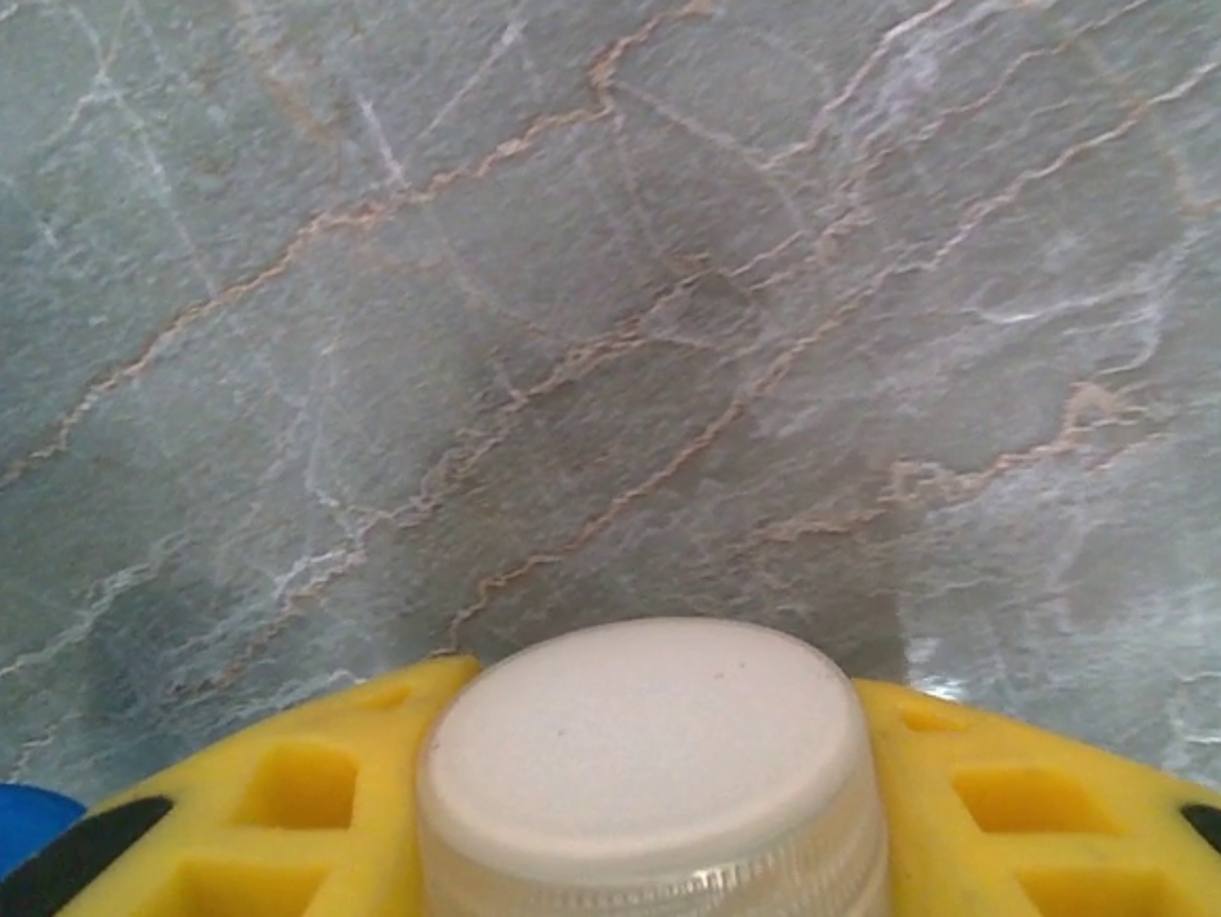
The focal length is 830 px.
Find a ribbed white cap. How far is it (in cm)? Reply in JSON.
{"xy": [668, 768], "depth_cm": 6.7}
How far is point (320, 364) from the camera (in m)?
0.10
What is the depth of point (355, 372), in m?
0.10
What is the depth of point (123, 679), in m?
0.10
